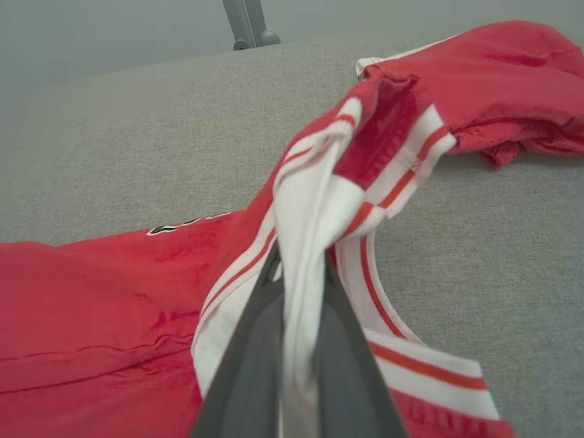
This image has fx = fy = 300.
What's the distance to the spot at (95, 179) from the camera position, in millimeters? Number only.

270

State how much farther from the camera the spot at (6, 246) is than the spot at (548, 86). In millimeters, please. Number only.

46

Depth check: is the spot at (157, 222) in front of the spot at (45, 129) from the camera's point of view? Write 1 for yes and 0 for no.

1

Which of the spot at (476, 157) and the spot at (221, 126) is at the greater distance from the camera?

spot at (221, 126)

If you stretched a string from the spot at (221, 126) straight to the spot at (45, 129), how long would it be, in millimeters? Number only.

225

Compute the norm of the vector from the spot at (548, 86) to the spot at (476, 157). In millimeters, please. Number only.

60

